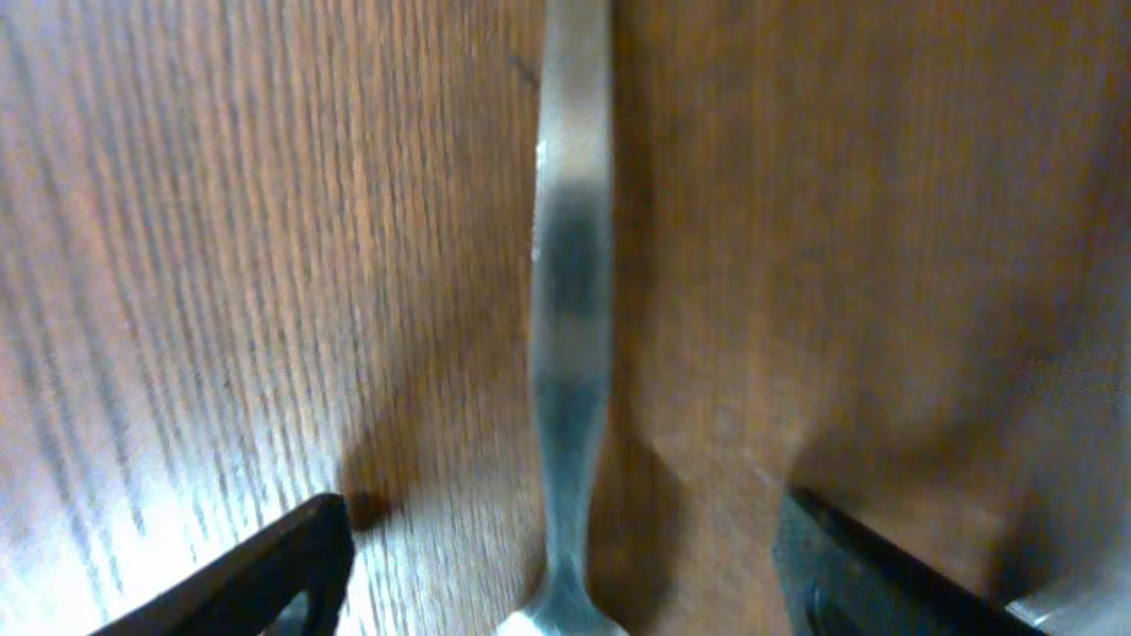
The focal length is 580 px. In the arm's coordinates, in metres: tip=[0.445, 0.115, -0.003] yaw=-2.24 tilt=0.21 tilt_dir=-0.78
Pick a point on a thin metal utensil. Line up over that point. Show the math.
Thin metal utensil: at (571, 290)
Spot straight below the gripper: (561, 509)
Gap right in the image ~ 0.002 m
Gap up in the image ~ 0.038 m
Image right, in the arm's axes = (cos(yaw), sin(yaw)) = (cos(-2.24), sin(-2.24)) = (-0.620, -0.784)
Image up, in the arm's axes = (-sin(yaw), cos(yaw)) = (0.784, -0.620)
Move = gap right * image right + gap up * image up = 0.002 * (-0.620, -0.784) + 0.038 * (0.784, -0.620) = (0.029, -0.025) m
Goal = tip + move = (0.445, 0.115) + (0.029, -0.025) = (0.474, 0.090) m
Distance to move = sqrt(0.029**2 + (-0.025)**2) = 0.038 m
Lined up to begin with (within 0.02 m)? 0.038 >= 0.02, so no
